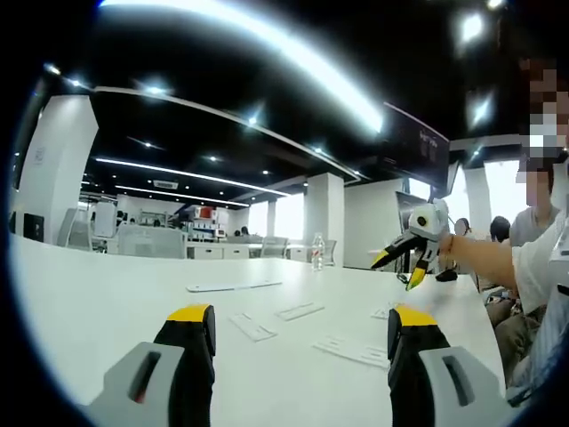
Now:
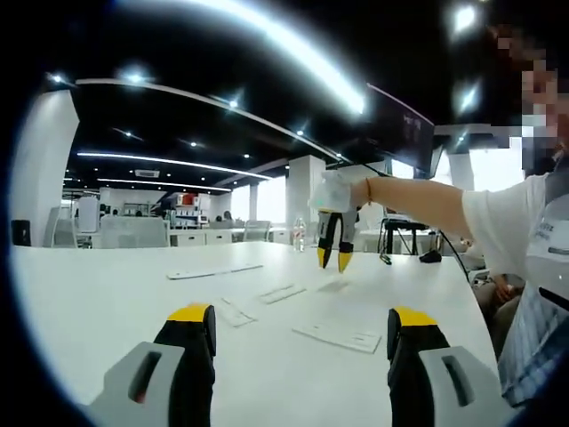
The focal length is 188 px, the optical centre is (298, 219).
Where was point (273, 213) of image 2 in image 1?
[290, 229]
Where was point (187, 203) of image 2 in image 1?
[204, 216]
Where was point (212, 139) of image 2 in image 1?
[231, 154]
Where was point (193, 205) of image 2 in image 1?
[211, 218]
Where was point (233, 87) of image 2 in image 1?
[251, 103]
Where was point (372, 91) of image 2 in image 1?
[388, 109]
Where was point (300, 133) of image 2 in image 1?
[318, 151]
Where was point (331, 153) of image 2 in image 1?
[349, 171]
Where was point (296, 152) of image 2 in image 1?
[314, 170]
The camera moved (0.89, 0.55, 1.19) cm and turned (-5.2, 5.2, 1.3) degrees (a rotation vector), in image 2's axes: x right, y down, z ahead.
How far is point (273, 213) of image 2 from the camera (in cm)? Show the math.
Same point in image 1: (290, 229)
Lens distortion: small
Corrected for the turn = (290, 229) rotated by (5.2, -5.2, -1.3) degrees = (273, 212)
Shift in y = 212 - 213 = -1 px, too small to triangulate
Depth by eye ~ 582.3 cm
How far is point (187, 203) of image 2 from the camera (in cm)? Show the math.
Same point in image 1: (204, 216)
Lens distortion: too large to triangulate
Depth by eye ~ 528.0 cm
